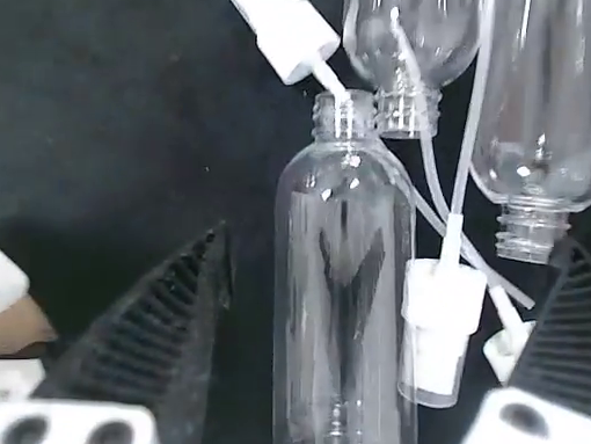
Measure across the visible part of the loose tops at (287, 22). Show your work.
Physical span: about 2.2 cm
Edges: (258, 44), (312, 5)
Span in the image = sqrt((312 - 258)^2 + (44 - 5)^2) = 67 px
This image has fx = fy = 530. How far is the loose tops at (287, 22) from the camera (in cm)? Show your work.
Depth = focal length * physical span / span in the image = 530 * 2.2 / 67 = 17.4 cm
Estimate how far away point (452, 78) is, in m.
0.166
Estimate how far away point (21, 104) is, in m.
0.190
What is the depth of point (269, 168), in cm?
18.4
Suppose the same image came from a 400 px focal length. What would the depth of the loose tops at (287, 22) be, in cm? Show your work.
Depth = focal length * physical span / span in the image = 400 * 2.2 / 67 = 13.1 cm
